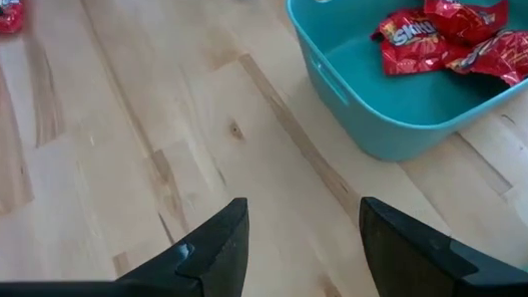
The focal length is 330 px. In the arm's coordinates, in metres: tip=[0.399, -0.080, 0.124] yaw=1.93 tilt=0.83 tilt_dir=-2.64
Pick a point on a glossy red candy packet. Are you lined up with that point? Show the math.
Glossy red candy packet: at (511, 55)
Going straight down, the gripper lands at: (326, 268)
Offset right in the image ≈ 0.144 m
Offset up in the image ≈ 0.141 m
Image right, in the arm's axes = (cos(yaw), sin(yaw)) = (cos(1.93), sin(1.93)) = (-0.352, 0.936)
Image up, in the arm's axes = (-sin(yaw), cos(yaw)) = (-0.936, -0.352)
Move = offset right × image right + offset up × image up = 0.144 × (-0.352, 0.936) + 0.141 × (-0.936, -0.352) = (-0.183, 0.085) m
Goal = tip + move = (0.399, -0.080) + (-0.183, 0.085) = (0.216, 0.005) m
Length of the move = √((-0.183)² + 0.085²) = 0.202 m
Lined up (within 0.02 m)? 0.202 ≥ 0.02, so no
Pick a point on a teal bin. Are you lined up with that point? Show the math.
Teal bin: at (449, 94)
Going straight down, the gripper lands at: (326, 268)
Offset right in the image ≈ 0.106 m
Offset up in the image ≈ 0.130 m
Image right, in the arm's axes = (cos(yaw), sin(yaw)) = (cos(1.93), sin(1.93)) = (-0.352, 0.936)
Image up, in the arm's axes = (-sin(yaw), cos(yaw)) = (-0.936, -0.352)
Move = offset right × image right + offset up × image up = 0.106 × (-0.352, 0.936) + 0.130 × (-0.936, -0.352) = (-0.159, 0.053) m
Goal = tip + move = (0.399, -0.080) + (-0.159, 0.053) = (0.240, -0.027) m
Length of the move = √((-0.159)² + 0.053²) = 0.168 m
Lined up (within 0.02 m)? 0.168 ≥ 0.02, so no
